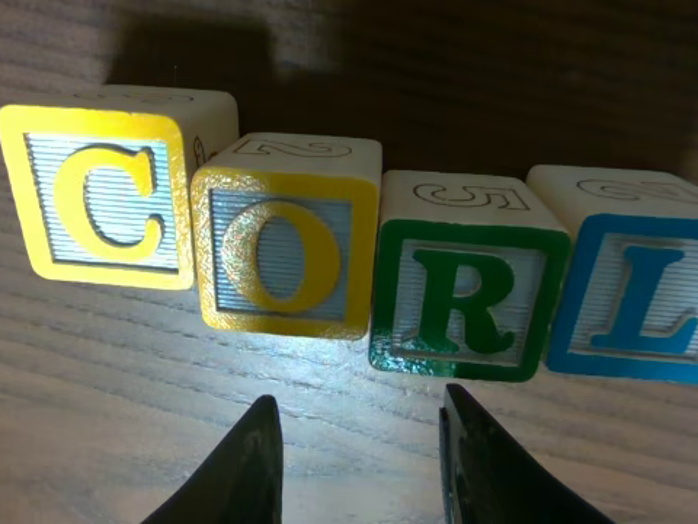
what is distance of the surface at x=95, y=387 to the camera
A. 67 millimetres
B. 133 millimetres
B. 133 millimetres
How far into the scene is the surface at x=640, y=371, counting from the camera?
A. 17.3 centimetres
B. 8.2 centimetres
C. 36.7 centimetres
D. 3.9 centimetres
B. 8.2 centimetres
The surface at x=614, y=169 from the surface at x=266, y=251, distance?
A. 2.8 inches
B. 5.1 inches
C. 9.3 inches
A. 2.8 inches
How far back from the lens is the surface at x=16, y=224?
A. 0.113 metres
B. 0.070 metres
A. 0.113 metres
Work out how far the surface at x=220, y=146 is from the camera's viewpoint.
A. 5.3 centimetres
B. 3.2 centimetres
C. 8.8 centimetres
C. 8.8 centimetres
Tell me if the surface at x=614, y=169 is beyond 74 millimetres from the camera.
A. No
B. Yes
B. Yes
